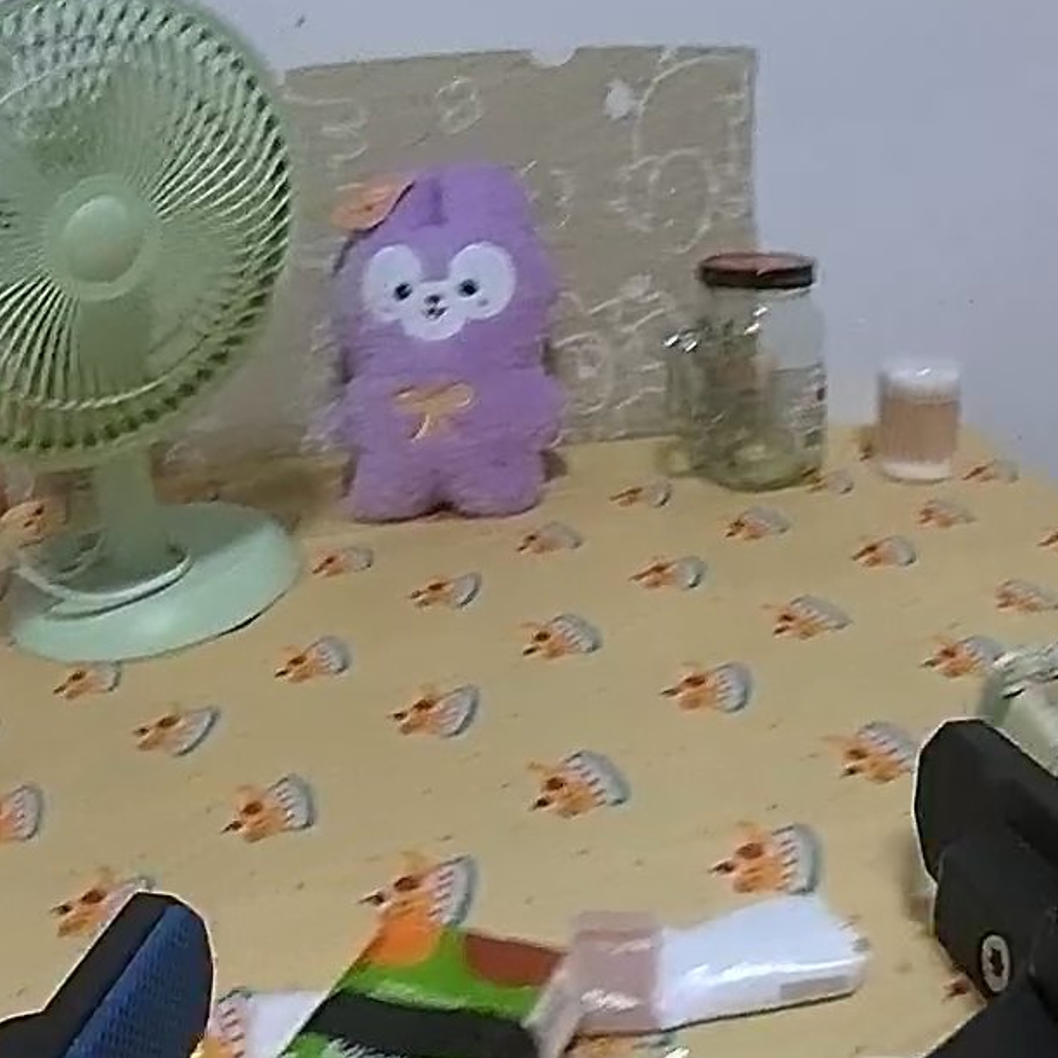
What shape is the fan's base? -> Round
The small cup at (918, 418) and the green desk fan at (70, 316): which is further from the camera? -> the small cup
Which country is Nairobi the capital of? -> Kenya
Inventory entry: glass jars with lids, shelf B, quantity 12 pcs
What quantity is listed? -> 12 pcs
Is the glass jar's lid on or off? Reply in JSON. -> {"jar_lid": "on"}
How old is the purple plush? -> I can't tell its age from the photo.
